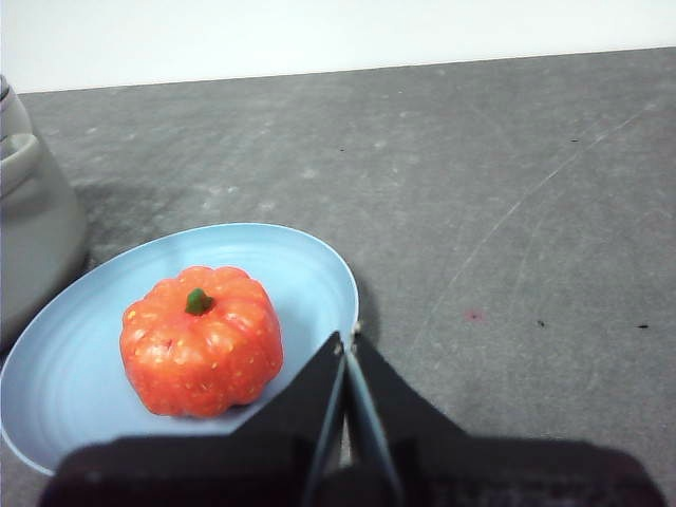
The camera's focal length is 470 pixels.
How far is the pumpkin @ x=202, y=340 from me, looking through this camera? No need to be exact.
0.22 m.
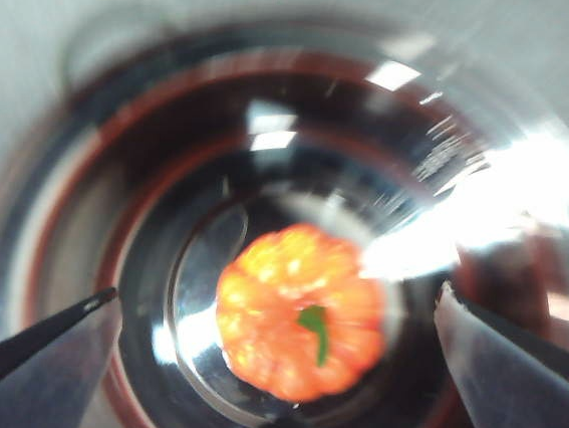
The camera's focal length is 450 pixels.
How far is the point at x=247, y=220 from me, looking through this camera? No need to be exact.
0.27 m.
